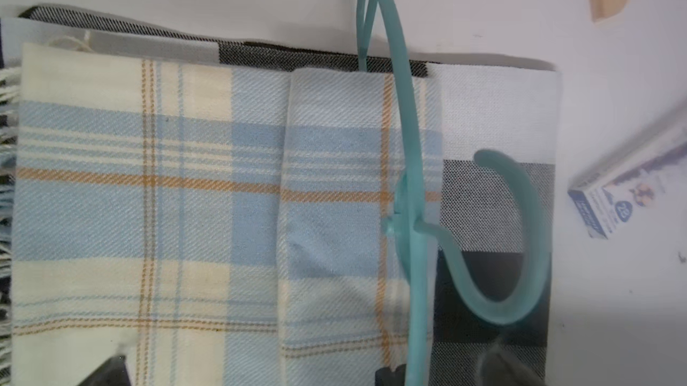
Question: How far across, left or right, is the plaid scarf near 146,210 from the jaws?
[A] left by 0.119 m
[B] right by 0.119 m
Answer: [A]

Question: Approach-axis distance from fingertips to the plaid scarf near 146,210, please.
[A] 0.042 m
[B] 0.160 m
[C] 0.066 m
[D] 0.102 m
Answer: [B]

